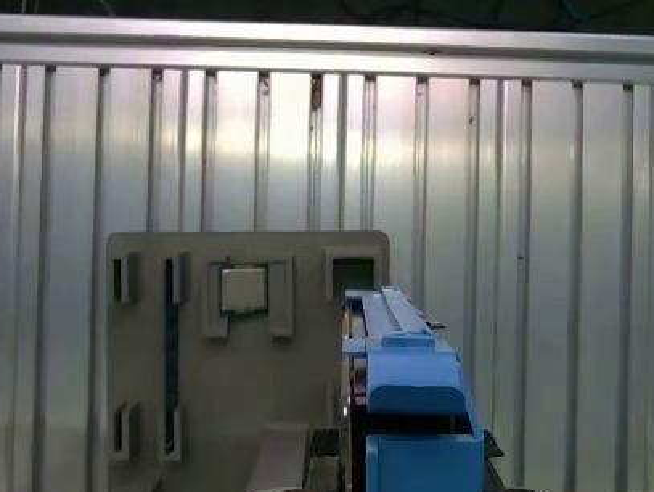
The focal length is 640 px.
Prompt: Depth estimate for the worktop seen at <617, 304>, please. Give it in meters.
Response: 0.479 m

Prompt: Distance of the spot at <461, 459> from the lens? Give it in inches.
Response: 4.4 in

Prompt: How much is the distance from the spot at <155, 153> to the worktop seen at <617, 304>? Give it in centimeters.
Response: 37.0 cm

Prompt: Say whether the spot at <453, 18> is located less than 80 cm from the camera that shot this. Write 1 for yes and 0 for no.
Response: 0

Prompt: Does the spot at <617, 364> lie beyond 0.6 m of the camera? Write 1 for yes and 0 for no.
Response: 0

